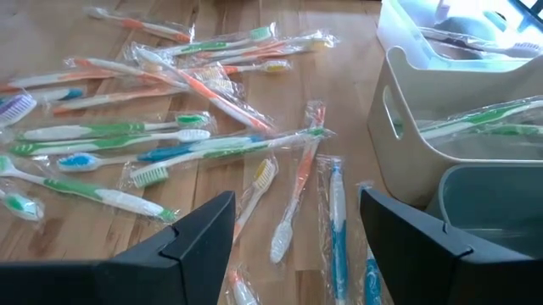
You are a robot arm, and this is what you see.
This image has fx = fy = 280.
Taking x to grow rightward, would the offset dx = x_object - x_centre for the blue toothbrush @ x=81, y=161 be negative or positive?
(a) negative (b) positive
(a)
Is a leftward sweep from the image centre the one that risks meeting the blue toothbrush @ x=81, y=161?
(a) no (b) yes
(b)
